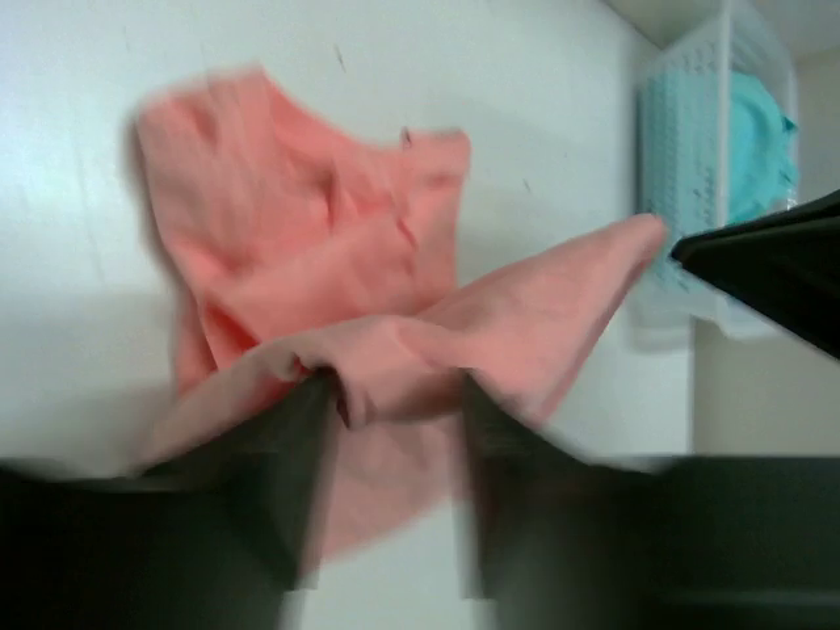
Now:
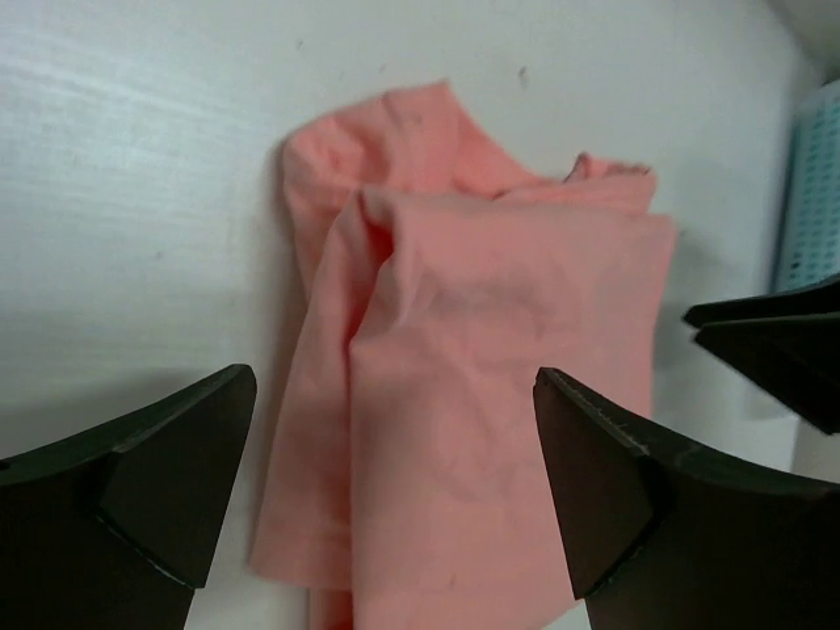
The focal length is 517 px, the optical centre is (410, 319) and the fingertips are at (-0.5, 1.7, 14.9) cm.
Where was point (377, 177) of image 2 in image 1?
[209, 145]
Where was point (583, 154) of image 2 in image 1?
[405, 127]
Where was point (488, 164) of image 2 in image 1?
[309, 132]
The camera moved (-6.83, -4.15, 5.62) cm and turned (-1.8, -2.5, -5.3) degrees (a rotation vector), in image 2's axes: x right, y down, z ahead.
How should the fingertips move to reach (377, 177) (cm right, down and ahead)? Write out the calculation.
In image 1: (209, 145)
Lens distortion: small
Corrected for the turn = (209, 145) rotated by (1.8, 2.5, 5.3) degrees = (250, 113)
Shift in x = 250 - 377 = -127 px
Pixels from centre = 250 - 410 = -160 px
Depth = (focal length * move right - pixels from centre * move ahead) / shift = (517 * (-6.83) - (-160) * 5.62) / (-127) = (-3531.11 - (-899.2)) / (-127) = -2631.91 / (-127) = 20.7 cm
Right of the camera = (x - centre x) * depth / focal length = (377 - 410) * 20.7 / 517 = -1.3 cm
Down from the camera = (y - centre y) * depth / focal length = (177 - 319) * 20.7 / 517 = -5.7 cm
From the fingertips = (right, down, depth) - fingertips = (-1.3, -5.7, 20.7) - (-0.5, 1.7, 14.9) = (-0.8, -7.4, 5.8) cm
Between the fingers? no
